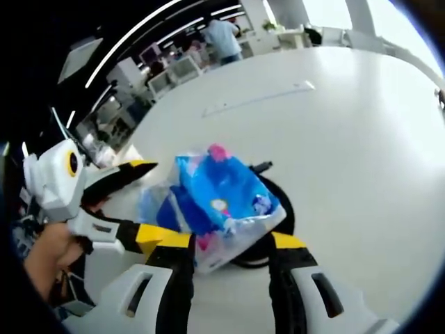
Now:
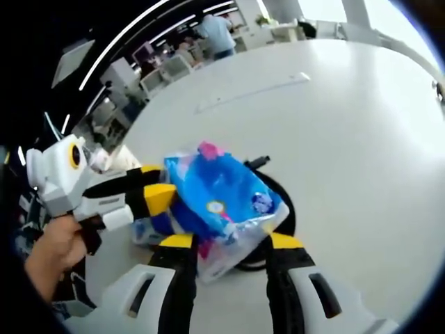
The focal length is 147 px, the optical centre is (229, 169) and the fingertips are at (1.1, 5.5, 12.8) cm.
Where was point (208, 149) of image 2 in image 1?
[217, 151]
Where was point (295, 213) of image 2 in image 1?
[294, 215]
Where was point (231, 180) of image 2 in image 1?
[235, 181]
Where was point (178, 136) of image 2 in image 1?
[185, 138]
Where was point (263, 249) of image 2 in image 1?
[265, 247]
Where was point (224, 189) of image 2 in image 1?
[229, 189]
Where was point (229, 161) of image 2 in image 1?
[235, 163]
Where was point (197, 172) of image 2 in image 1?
[206, 172]
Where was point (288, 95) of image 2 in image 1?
[293, 103]
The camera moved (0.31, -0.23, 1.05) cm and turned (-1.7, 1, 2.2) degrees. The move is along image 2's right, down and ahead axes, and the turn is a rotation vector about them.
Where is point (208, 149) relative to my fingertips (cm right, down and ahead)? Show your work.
In image 1: (217, 151)
Lens distortion: small
Corrected for the turn = (217, 151) rotated by (1.7, -1, -2.2) degrees = (214, 147)
Shift in x = 214 - 208 = 6 px, too small to triangulate
Depth ≈ 17.1 cm
Right of the camera = (x - centre x) · depth / focal length = (208 - 229) · 17.1 / 147 = -2.4 cm
Down from the camera = (y - centre y) · depth / focal length = (149 - 169) · 17.1 / 147 = -2.3 cm
From the fingertips = (right, down, depth) - fingertips = (-2.4, -2.3, 17.1) - (1.1, 5.5, 12.8) = (-3.5, -7.8, 4.3) cm
If I closed now, would that point be between the fingertips? no
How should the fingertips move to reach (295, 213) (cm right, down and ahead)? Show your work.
In image 1: (294, 215)
Lens distortion: small
Corrected for the turn = (294, 215) rotated by (1.7, -1, -2.2) degrees = (292, 207)
Shift in y = 207 - 213 = -6 px, too small to triangulate
Depth ≈ 13.6 cm
Right of the camera ≈ 6.8 cm
Down from the camera ≈ 4.5 cm
From the fingertips = (right, down, depth) - fingertips = (6.8, 4.5, 13.6) - (1.1, 5.5, 12.8) = (5.7, -1.0, 0.8) cm
If I closed now, would that point be between the fingertips? no
